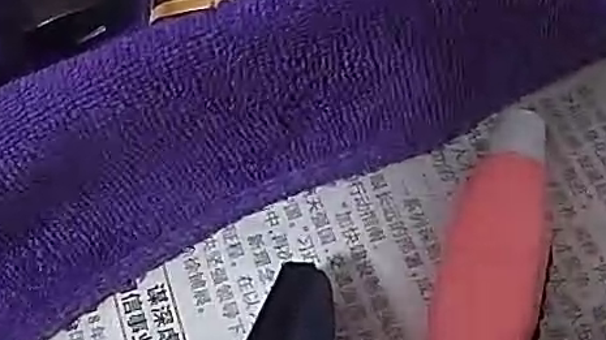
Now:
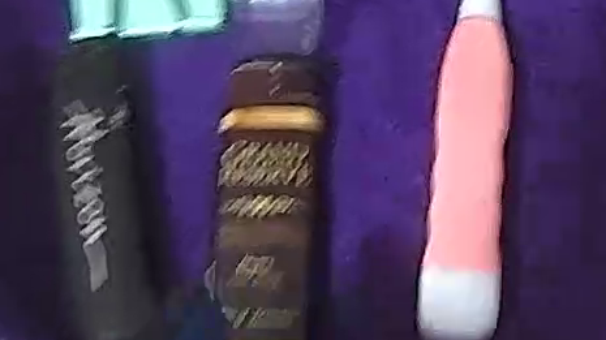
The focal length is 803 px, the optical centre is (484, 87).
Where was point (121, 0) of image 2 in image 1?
out of view
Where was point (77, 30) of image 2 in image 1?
out of view
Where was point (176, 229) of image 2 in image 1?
out of view
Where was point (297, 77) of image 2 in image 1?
out of view
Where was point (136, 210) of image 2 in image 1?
out of view
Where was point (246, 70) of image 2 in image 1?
out of view
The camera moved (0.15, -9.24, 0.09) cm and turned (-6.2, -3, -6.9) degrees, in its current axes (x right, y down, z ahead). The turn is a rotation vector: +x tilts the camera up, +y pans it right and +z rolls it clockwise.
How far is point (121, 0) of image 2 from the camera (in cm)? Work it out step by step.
Same point in image 1: out of view, so can't triangulate
Depth ~ 19.1 cm
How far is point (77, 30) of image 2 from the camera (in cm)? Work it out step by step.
Same point in image 1: out of view, so can't triangulate
Depth ~ 19.2 cm
